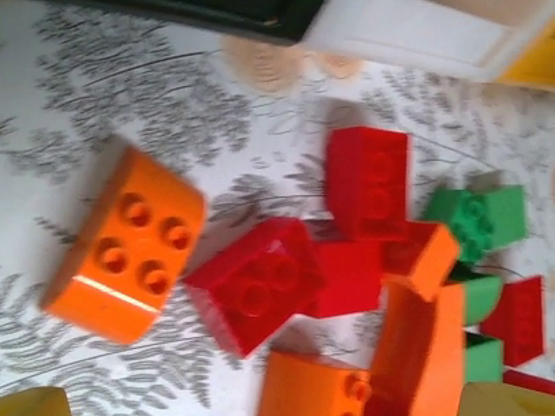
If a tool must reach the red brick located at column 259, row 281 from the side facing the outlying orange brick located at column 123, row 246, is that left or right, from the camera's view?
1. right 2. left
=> 2
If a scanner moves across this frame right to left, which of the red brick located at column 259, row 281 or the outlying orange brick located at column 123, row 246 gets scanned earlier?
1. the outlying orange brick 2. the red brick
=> 2
